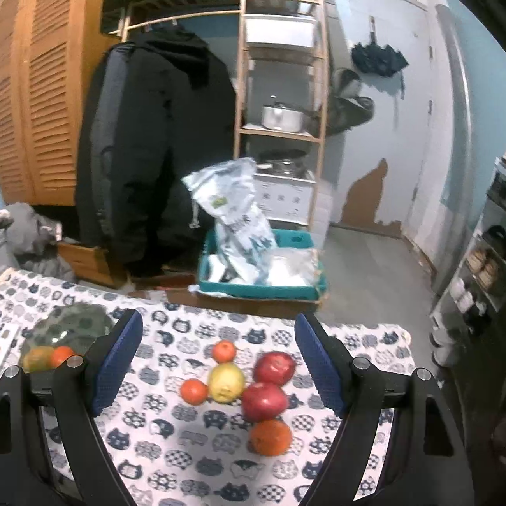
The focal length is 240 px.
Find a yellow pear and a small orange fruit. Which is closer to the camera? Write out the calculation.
Yellow pear: pixel (226, 382), depth ≈ 33.4 cm
Small orange fruit: pixel (224, 351), depth ≈ 40.0 cm
Compare the depths: 33.4 < 40.0
Closer to the camera: yellow pear
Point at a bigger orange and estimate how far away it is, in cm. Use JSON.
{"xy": [270, 437], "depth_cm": 25.8}
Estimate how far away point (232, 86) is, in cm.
83.9
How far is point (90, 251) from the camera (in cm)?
95.9
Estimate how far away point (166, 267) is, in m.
1.044
